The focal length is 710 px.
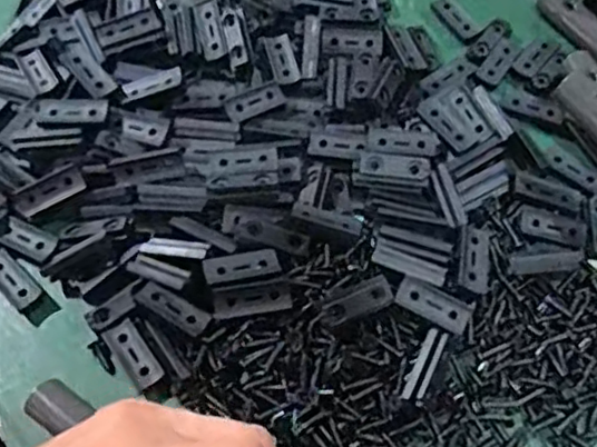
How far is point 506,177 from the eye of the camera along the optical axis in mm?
364

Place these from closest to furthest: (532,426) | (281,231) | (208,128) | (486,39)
(532,426)
(281,231)
(208,128)
(486,39)

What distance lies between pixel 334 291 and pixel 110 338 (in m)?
0.106

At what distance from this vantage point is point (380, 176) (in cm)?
35.1

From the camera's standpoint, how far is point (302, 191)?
358mm

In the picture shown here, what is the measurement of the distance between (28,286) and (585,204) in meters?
0.283

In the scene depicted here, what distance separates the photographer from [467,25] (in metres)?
0.422

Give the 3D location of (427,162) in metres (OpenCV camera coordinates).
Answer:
(0.065, -0.031, 0.355)

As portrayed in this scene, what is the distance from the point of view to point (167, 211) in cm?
35.1

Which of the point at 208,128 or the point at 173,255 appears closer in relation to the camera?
the point at 173,255

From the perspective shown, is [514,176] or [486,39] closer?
[514,176]

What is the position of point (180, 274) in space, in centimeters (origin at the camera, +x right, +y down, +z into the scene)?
(-5.4, 2.3, 32.9)

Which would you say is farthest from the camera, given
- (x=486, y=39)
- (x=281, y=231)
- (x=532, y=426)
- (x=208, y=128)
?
(x=486, y=39)

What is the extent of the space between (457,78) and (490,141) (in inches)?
2.21

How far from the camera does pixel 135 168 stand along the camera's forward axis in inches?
14.15

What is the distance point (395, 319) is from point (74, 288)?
0.155 meters

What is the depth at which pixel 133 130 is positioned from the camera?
14.65 inches

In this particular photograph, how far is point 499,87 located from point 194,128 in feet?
0.572

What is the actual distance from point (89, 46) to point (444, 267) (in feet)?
0.756

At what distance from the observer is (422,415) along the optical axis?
308 millimetres

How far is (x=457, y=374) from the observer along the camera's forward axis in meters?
0.317

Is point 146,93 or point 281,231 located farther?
point 146,93

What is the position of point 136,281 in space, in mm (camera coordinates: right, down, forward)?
(-77, 28, 340)
